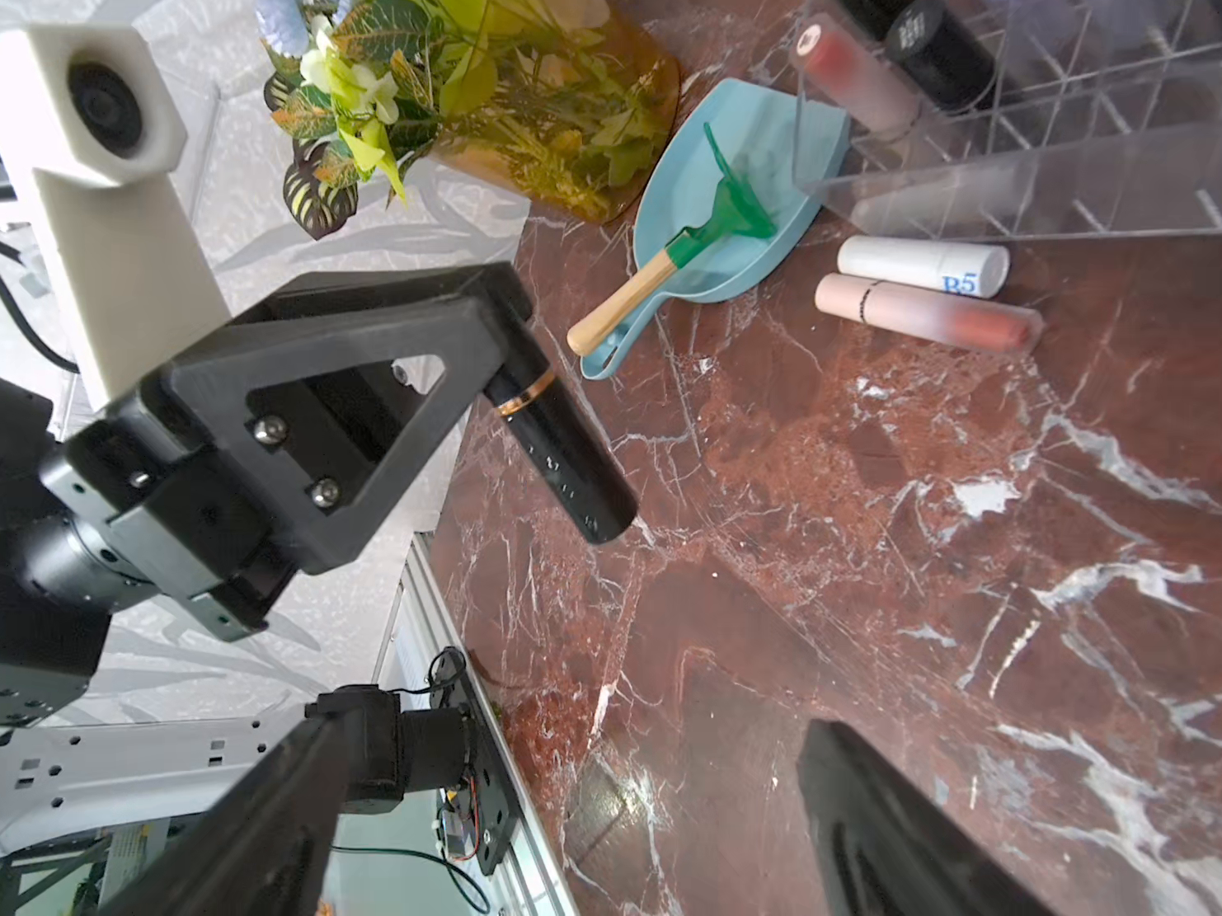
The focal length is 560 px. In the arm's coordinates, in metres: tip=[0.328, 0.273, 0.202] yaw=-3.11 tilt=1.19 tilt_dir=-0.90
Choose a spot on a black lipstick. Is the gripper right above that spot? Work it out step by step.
Black lipstick: pixel (559, 462)
Going straight down, the gripper lands at: (1037, 704)
Error right in the image: about -0.033 m
Error up in the image: about 0.059 m
Image right, in the arm's axes = (cos(yaw), sin(yaw)) = (cos(-3.11), sin(-3.11)) = (-1.000, -0.032)
Image up, in the arm's axes = (-sin(yaw), cos(yaw)) = (0.032, -1.000)
Move = error right * image right + error up * image up = -0.033 * (-1.000, -0.032) + 0.059 * (0.032, -1.000) = (0.035, -0.058) m
Target = tip + move = (0.328, 0.273) + (0.035, -0.058) = (0.363, 0.215) m
Distance to move = sqrt(0.035^2 + (-0.058)^2) = 0.068 m
Lined up (within 0.02 m)? 0.068 >= 0.02, so no
